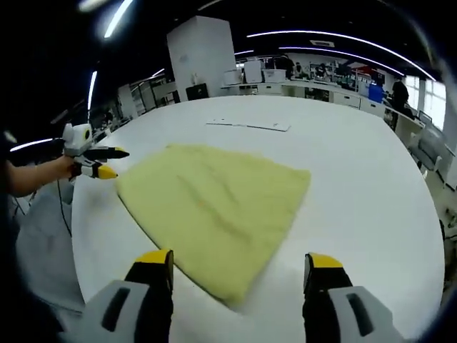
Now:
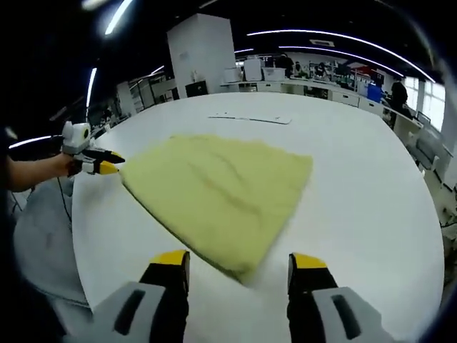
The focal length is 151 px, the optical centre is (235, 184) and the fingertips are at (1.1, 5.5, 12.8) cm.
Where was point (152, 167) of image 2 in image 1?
[146, 180]
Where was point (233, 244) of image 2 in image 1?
[222, 270]
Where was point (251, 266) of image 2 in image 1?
[240, 292]
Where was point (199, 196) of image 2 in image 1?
[190, 214]
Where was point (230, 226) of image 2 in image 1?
[220, 250]
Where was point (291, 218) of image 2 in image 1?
[284, 240]
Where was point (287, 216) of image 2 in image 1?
[279, 240]
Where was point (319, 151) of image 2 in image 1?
[318, 159]
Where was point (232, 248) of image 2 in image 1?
[221, 273]
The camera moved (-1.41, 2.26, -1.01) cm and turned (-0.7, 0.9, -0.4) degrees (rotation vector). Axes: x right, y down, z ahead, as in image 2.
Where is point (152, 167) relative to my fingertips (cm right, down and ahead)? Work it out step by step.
Same point in image 1: (146, 180)
Lens distortion: too large to triangulate
Depth ≈ 28.6 cm
Right of the camera ≈ -17.8 cm
Down from the camera ≈ -3.5 cm
From the fingertips = (right, down, depth) - fingertips = (-17.8, -3.5, 28.6) - (1.1, 5.5, 12.8) = (-18.9, -9.0, 15.8) cm
If I closed now, would that point be between the fingertips? no
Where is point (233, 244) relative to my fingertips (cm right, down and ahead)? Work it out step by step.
Same point in image 1: (222, 270)
Lens distortion: too large to triangulate
Depth ≈ 14.5 cm
Right of the camera ≈ -0.2 cm
Down from the camera ≈ 6.2 cm
From the fingertips = (right, down, depth) - fingertips = (-0.2, 6.2, 14.5) - (1.1, 5.5, 12.8) = (-1.3, 0.7, 1.7) cm
If I closed now, would that point be between the fingertips? no
